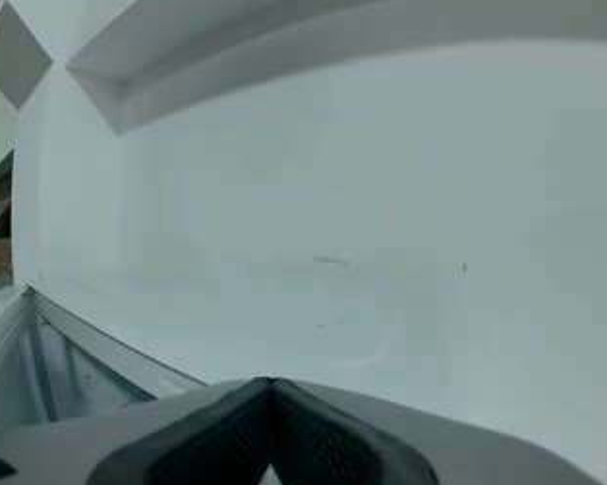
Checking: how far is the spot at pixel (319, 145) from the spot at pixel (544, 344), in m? 0.395
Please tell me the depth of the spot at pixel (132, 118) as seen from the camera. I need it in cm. 61.9
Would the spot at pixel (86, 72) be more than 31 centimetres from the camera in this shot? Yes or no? Yes.
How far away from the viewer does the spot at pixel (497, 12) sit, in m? 0.286
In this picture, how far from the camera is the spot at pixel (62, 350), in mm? 300
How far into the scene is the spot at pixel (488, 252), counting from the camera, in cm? 32.3
